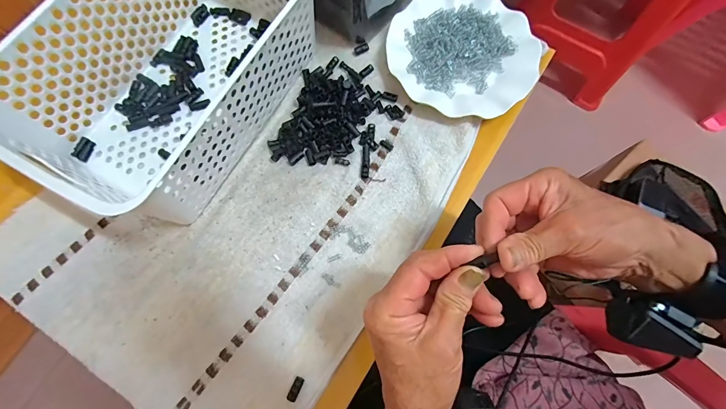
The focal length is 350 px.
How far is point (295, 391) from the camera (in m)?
0.323
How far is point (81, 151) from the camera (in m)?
0.393
